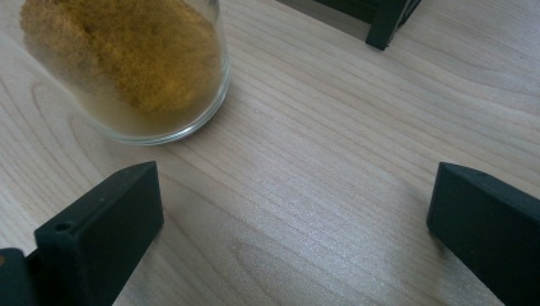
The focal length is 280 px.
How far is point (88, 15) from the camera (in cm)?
8.0
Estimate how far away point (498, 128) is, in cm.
14.4
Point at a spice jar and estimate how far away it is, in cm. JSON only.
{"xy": [134, 52], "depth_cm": 9.4}
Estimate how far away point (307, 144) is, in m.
0.14
